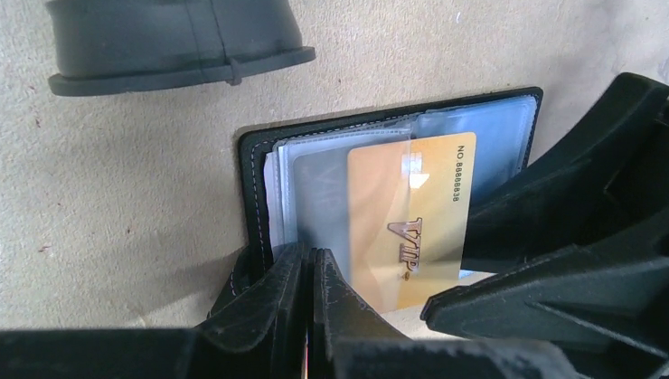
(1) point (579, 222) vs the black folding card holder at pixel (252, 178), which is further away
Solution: point (579, 222)
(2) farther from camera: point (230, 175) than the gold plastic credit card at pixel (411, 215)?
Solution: no
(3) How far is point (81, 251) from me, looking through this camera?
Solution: 114 mm
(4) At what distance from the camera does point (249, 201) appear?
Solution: 132 mm
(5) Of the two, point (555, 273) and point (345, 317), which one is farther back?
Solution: point (555, 273)
